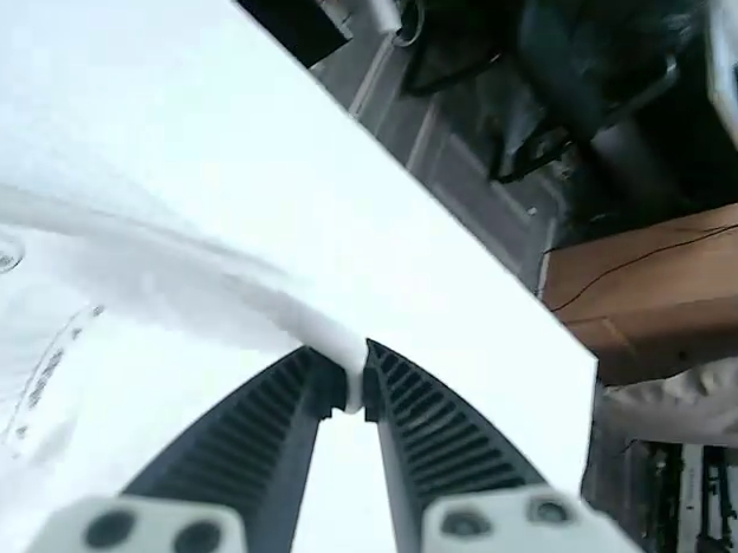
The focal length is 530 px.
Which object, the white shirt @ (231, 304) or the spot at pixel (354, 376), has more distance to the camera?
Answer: the white shirt @ (231, 304)
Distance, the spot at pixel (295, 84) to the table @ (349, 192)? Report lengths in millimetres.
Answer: approximately 82 millimetres
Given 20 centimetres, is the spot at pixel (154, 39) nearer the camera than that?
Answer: nope
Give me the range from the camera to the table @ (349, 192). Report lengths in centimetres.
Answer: approximately 38.1 centimetres
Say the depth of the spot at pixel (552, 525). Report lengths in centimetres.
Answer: approximately 7.4 centimetres
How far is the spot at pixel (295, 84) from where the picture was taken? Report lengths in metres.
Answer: approximately 0.372 metres
